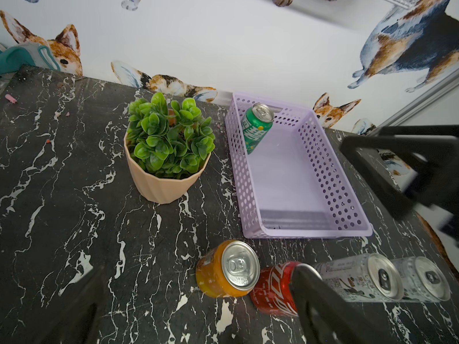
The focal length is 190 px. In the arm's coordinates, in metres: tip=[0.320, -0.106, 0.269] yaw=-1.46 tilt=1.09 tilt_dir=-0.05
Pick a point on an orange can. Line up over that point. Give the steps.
Orange can: at (227, 269)
Where the gripper would land: (153, 297)
Offset right in the image ≈ 0.079 m
Offset up in the image ≈ 0.025 m
Image right, in the arm's axes = (cos(yaw), sin(yaw)) = (cos(-1.46), sin(-1.46)) = (0.111, -0.994)
Image up, in the arm's axes = (-sin(yaw), cos(yaw)) = (0.994, 0.111)
Move = offset right × image right + offset up × image up = 0.079 × (0.111, -0.994) + 0.025 × (0.994, 0.111) = (0.034, -0.076) m
New position = tip + move = (0.320, -0.106) + (0.034, -0.076) = (0.354, -0.182) m
Length of the move = √(0.034² + (-0.076)²) = 0.083 m
Lined up before the move (within 0.02 m)? 0.083 ≥ 0.02, so no
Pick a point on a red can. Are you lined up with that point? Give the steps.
Red can: at (269, 294)
Where the gripper would land: (153, 297)
Offset right in the image ≈ 0.162 m
Offset up in the image ≈ 0.003 m
Image right, in the arm's axes = (cos(yaw), sin(yaw)) = (cos(-1.46), sin(-1.46)) = (0.111, -0.994)
Image up, in the arm's axes = (-sin(yaw), cos(yaw)) = (0.994, 0.111)
Move = offset right × image right + offset up × image up = 0.162 × (0.111, -0.994) + 0.003 × (0.994, 0.111) = (0.021, -0.161) m
New position = tip + move = (0.320, -0.106) + (0.021, -0.161) = (0.341, -0.267) m
Length of the move = √(0.021² + (-0.161)²) = 0.162 m
Lined up (within 0.02 m)? 0.162 ≥ 0.02, so no
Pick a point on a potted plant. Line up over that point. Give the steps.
Potted plant: at (169, 138)
Where the gripper would land: (153, 297)
Offset right in the image ≈ -0.014 m, after correcting for the viewing angle (in raw pixels, the point is right of the landing spot)
Offset up in the image ≈ 0.177 m
Image right, in the arm's axes = (cos(yaw), sin(yaw)) = (cos(-1.46), sin(-1.46)) = (0.111, -0.994)
Image up, in the arm's axes = (-sin(yaw), cos(yaw)) = (0.994, 0.111)
Move = offset right × image right + offset up × image up = -0.014 × (0.111, -0.994) + 0.177 × (0.994, 0.111) = (0.174, 0.034) m
New position = tip + move = (0.320, -0.106) + (0.174, 0.034) = (0.494, -0.072) m
Length of the move = √(0.174² + 0.034²) = 0.177 m
Lined up before the move (within 0.02 m)? 0.177 ≥ 0.02, so no
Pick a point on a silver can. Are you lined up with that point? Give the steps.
Silver can: at (364, 278)
Where the gripper would land: (153, 297)
Offset right in the image ≈ 0.270 m
Offset up in the image ≈ 0.017 m
Image right, in the arm's axes = (cos(yaw), sin(yaw)) = (cos(-1.46), sin(-1.46)) = (0.111, -0.994)
Image up, in the arm's axes = (-sin(yaw), cos(yaw)) = (0.994, 0.111)
Move = offset right × image right + offset up × image up = 0.270 × (0.111, -0.994) + 0.017 × (0.994, 0.111) = (0.047, -0.266) m
New position = tip + move = (0.320, -0.106) + (0.047, -0.266) = (0.367, -0.372) m
Length of the move = √(0.047² + (-0.266)²) = 0.270 m
Lined up (within 0.02 m)? 0.270 ≥ 0.02, so no
